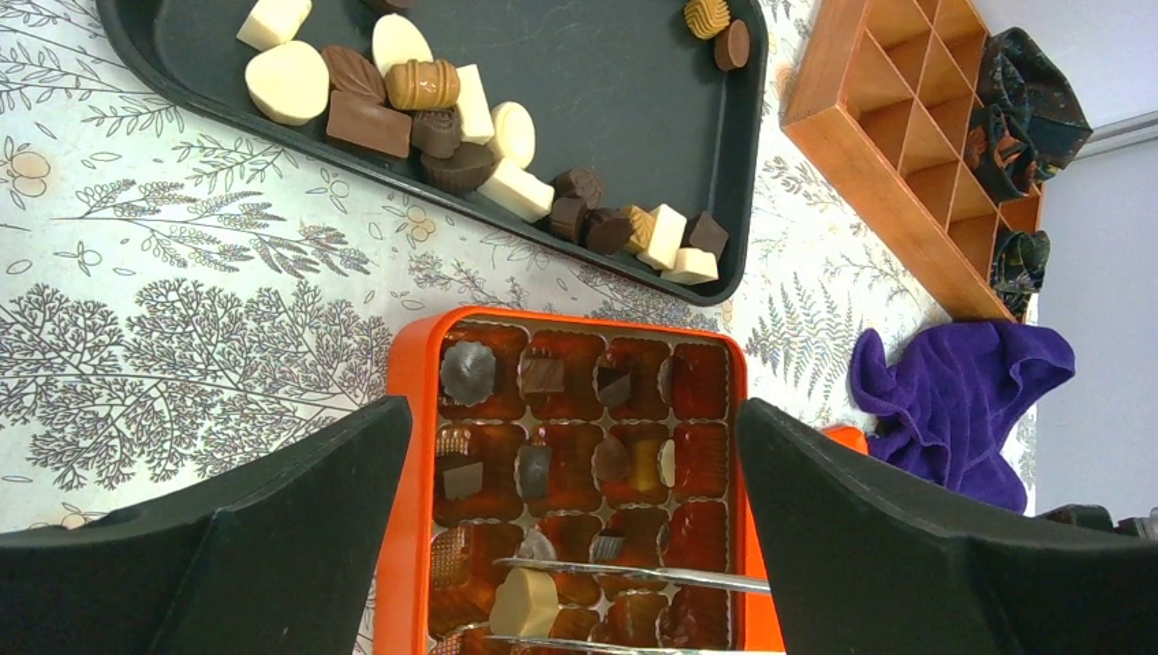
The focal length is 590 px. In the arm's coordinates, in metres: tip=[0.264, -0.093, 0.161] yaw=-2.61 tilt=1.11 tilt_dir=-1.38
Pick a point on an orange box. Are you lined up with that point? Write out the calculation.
Orange box: at (411, 374)
Where the gripper would land if it went straight down: (435, 408)
Error right in the picture ~ -0.004 m
Error up in the picture ~ 0.014 m
Picture right, in the arm's axes = (cos(yaw), sin(yaw)) = (cos(-2.61), sin(-2.61)) = (-0.862, -0.507)
Picture up, in the arm's axes = (-sin(yaw), cos(yaw)) = (0.507, -0.862)
Move = error right * picture right + error up * picture up = -0.004 * (-0.862, -0.507) + 0.014 * (0.507, -0.862) = (0.011, -0.010) m
Goal = tip + move = (0.264, -0.093) + (0.011, -0.010) = (0.275, -0.103) m
Length of the move = sqrt(0.011**2 + (-0.010)**2) = 0.015 m
Lined up (within 0.02 m)? 0.015 < 0.02, so yes
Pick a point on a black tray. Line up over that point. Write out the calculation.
Black tray: at (601, 62)
Where the gripper would land if it went straight down: (435, 408)
Error right in the picture ~ 0.116 m
Error up in the picture ~ 0.214 m
Picture right, in the arm's axes = (cos(yaw), sin(yaw)) = (cos(-2.61), sin(-2.61)) = (-0.862, -0.507)
Picture up, in the arm's axes = (-sin(yaw), cos(yaw)) = (0.507, -0.862)
Move = error right * picture right + error up * picture up = 0.116 * (-0.862, -0.507) + 0.214 * (0.507, -0.862) = (0.009, -0.243) m
Goal = tip + move = (0.264, -0.093) + (0.009, -0.243) = (0.273, -0.336) m
Length of the move = sqrt(0.009**2 + (-0.243)**2) = 0.243 m
Lined up already (within 0.02 m)? 0.243 >= 0.02, so no
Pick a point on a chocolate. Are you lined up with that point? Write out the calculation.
Chocolate: at (368, 126)
Where the gripper would land if it went straight down: (435, 408)
Error right in the picture ~ -0.024 m
Error up in the picture ~ 0.125 m
Picture right, in the arm's axes = (cos(yaw), sin(yaw)) = (cos(-2.61), sin(-2.61)) = (-0.862, -0.507)
Picture up, in the arm's axes = (-sin(yaw), cos(yaw)) = (0.507, -0.862)
Move = error right * picture right + error up * picture up = -0.024 * (-0.862, -0.507) + 0.125 * (0.507, -0.862) = (0.084, -0.096) m
Goal = tip + move = (0.264, -0.093) + (0.084, -0.096) = (0.348, -0.189) m
Length of the move = sqrt(0.084**2 + (-0.096)**2) = 0.128 m
Lined up (within 0.02 m)? 0.128 >= 0.02, so no
